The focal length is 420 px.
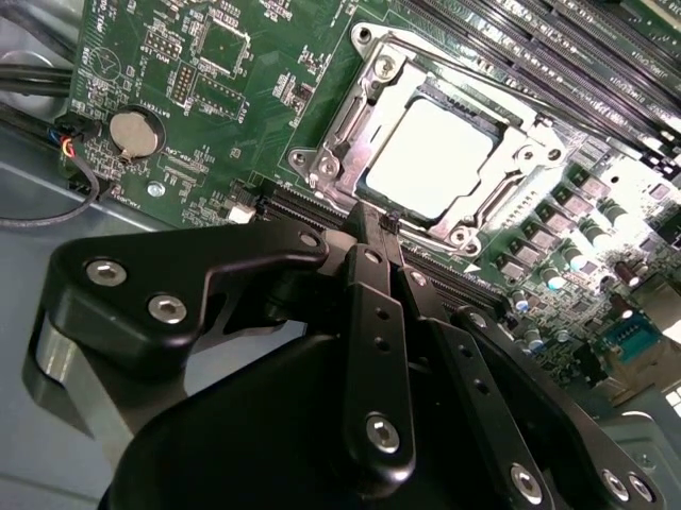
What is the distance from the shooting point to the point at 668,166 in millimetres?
165

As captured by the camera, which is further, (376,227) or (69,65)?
(69,65)

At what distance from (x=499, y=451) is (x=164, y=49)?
0.569ft

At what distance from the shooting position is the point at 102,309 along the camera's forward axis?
0.213ft

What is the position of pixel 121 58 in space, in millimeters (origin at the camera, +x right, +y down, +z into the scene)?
(-86, -77, 165)

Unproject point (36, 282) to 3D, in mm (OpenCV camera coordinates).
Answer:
(-111, 11, 153)

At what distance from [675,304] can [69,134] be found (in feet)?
0.91

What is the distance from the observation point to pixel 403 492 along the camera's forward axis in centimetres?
6.4

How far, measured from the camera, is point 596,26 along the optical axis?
0.15m

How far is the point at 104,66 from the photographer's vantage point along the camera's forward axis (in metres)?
0.17

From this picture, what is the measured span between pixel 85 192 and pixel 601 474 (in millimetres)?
211

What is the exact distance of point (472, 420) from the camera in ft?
0.24

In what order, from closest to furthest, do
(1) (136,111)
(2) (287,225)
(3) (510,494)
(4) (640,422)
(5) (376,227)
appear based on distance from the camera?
(3) (510,494)
(2) (287,225)
(5) (376,227)
(1) (136,111)
(4) (640,422)

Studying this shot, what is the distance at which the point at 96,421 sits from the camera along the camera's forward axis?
0.07 meters

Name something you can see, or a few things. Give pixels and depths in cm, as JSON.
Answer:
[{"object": "cpu cover", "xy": [368, 101], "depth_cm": 16.4}]

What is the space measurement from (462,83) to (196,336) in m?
0.14

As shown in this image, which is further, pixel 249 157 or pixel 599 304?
pixel 599 304

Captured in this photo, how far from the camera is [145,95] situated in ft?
0.56
